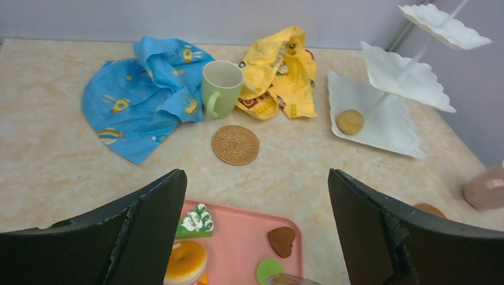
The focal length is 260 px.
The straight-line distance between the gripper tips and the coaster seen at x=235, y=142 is 385 mm.
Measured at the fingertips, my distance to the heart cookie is 316 mm.
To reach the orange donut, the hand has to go left.
